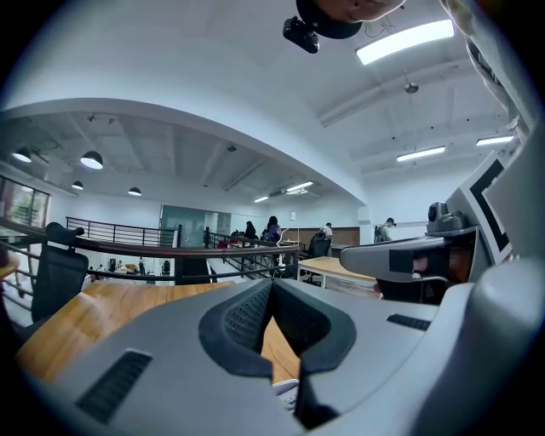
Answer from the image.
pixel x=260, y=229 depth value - 6.71 m
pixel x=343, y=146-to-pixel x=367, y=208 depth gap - 0.97 m
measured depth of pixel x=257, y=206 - 6.99 m
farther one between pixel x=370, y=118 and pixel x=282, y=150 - pixel x=370, y=118
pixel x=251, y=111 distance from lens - 1.49 m
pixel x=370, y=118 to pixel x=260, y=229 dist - 6.21 m
